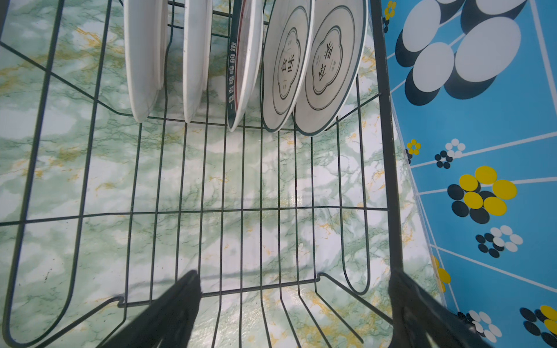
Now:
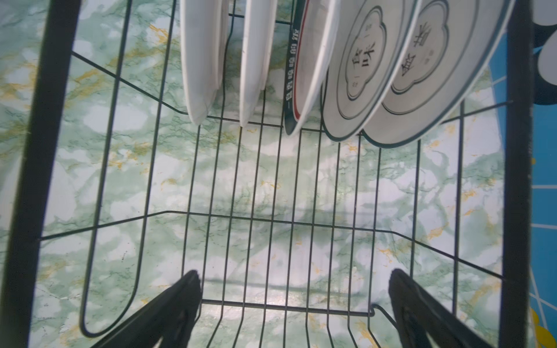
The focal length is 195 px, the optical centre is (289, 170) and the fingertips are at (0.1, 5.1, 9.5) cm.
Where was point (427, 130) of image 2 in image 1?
[335, 117]
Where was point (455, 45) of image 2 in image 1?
[346, 58]
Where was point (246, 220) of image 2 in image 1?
[196, 215]
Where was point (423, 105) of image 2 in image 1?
[333, 101]
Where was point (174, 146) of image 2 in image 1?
[111, 149]
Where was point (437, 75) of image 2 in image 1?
[338, 78]
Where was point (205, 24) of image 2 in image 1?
[146, 29]
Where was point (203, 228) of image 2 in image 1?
[149, 229]
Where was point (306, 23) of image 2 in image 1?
[241, 37]
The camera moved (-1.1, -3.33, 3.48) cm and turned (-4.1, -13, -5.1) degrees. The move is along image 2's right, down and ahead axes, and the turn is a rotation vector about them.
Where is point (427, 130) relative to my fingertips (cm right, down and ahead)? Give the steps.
Match in image 1: (335, 117)
Lens distortion: small
With the camera's turn undone = (335, 117) rotated by (4.1, 13, 5.1) degrees = (393, 103)
Parallax in x = 393 - 427 = -34 px
Pixels from centre = 393 - 289 = 104 px
Depth = (focal length * move right - pixels from centre * move ahead) / parallax = (195 * (-1.1) - 104 * 3.48) / (-34) = (-214.5 - 361.92) / (-34) = -576.42 / (-34) = 17.0 cm
Right of the camera ~ 12.0 cm
Down from the camera ~ -3.3 cm
Offset = (right, down, depth) - fingertips = (12.0, -3.3, 17.0) - (0.1, 5.1, 9.5) = (11.9, -8.4, 7.5) cm
Would closing now pinch that exact spot? no
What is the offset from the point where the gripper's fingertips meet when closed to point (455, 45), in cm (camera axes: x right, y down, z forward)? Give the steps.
Match in image 1: (346, 58)
Lens distortion: small, but non-square pixels can throw off triangulation
Depth ~ 15.4 cm
Right of the camera ~ 13.2 cm
Down from the camera ~ -9.2 cm
Offset = (right, down, depth) - fingertips = (13.2, -9.2, 15.4) - (0.1, 5.1, 9.5) = (13.1, -14.3, 5.9) cm
Would closing now pinch that exact spot? no
